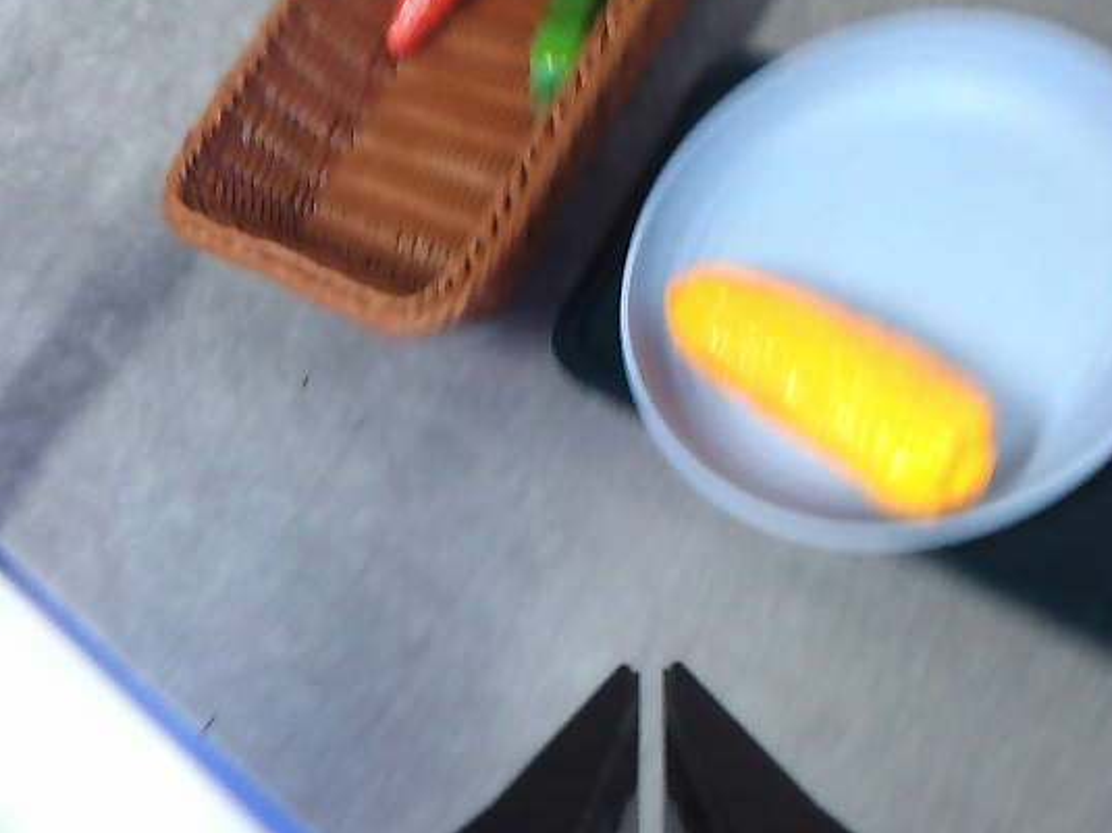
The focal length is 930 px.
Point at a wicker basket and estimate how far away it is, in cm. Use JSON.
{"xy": [360, 179], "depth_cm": 47.6}
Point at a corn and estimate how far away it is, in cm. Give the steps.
Pixel: (832, 385)
Endpoints: (789, 436), (876, 322)
Span in the image = sqrt((876 - 789)^2 + (436 - 322)^2) = 143 px
Real span ≈ 4.8 cm
Distance = focal length * real span / span in the image = 930 * 4.8 / 143 = 31.2 cm
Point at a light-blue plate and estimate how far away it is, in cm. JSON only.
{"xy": [963, 158], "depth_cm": 36.3}
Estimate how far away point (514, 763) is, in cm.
35.0
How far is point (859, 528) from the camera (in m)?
0.304
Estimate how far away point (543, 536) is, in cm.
37.9
